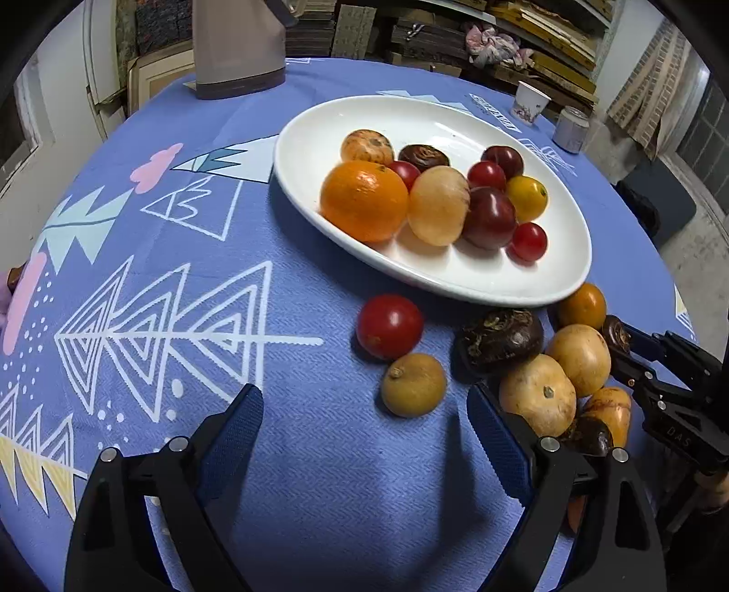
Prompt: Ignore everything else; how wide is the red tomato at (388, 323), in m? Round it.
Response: 0.03 m

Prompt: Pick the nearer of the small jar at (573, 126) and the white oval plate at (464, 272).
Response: The white oval plate

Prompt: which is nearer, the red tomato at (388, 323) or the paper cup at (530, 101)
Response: The red tomato

